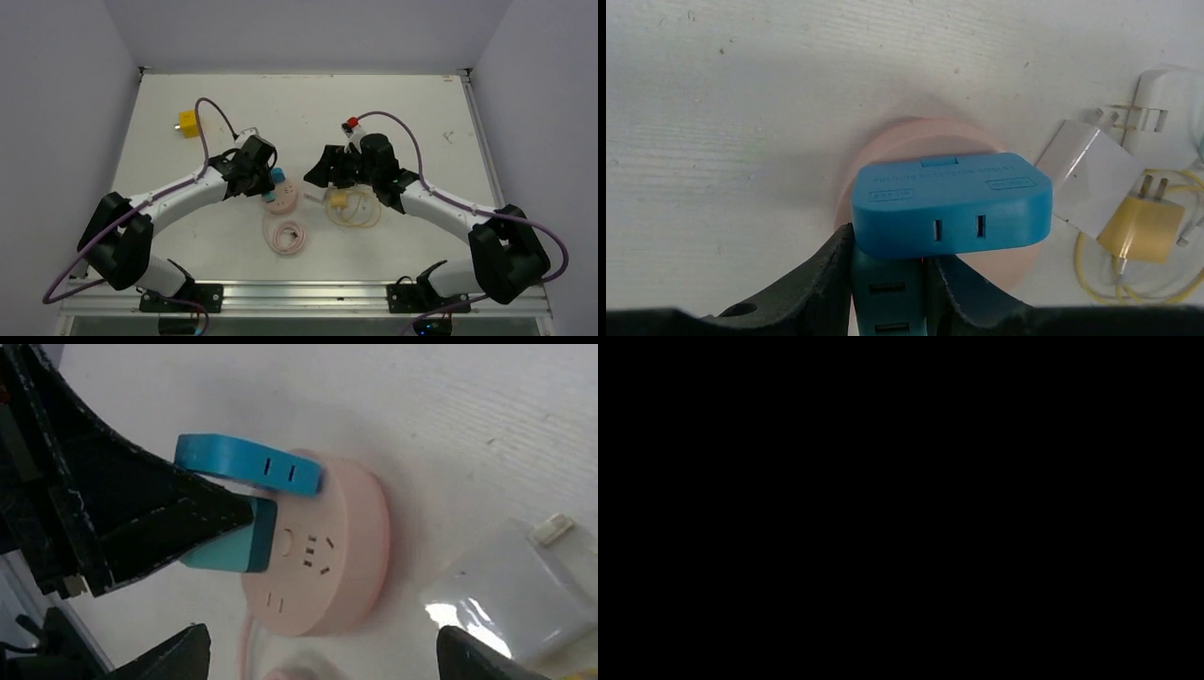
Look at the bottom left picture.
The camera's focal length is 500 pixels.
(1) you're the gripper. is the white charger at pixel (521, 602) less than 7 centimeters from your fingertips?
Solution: no
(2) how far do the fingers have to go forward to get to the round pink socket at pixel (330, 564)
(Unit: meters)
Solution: The axial distance from the jaws to the round pink socket at pixel (330, 564) is 0.075 meters.
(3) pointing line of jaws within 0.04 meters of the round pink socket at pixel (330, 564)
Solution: no
